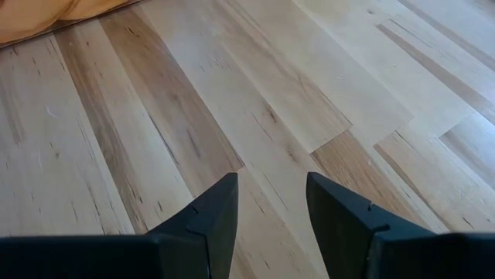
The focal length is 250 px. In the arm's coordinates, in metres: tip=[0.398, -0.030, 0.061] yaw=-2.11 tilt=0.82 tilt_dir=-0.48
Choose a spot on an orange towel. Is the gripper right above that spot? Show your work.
Orange towel: pixel (28, 15)
Going straight down, the gripper lands at: (275, 213)
Gap right in the image ≈ -0.219 m
Gap up in the image ≈ 0.171 m
Image right, in the arm's axes = (cos(yaw), sin(yaw)) = (cos(-2.11), sin(-2.11)) = (-0.513, -0.858)
Image up, in the arm's axes = (-sin(yaw), cos(yaw)) = (0.858, -0.513)
Move = gap right · image right + gap up · image up = -0.219 · (-0.513, -0.858) + 0.171 · (0.858, -0.513) = (0.259, 0.100) m
New position = tip + move = (0.398, -0.030) + (0.259, 0.100) = (0.657, 0.070) m
Distance to move = √(0.259² + 0.100²) = 0.278 m
Lined up (within 0.02 m)? 0.278 ≥ 0.02, so no
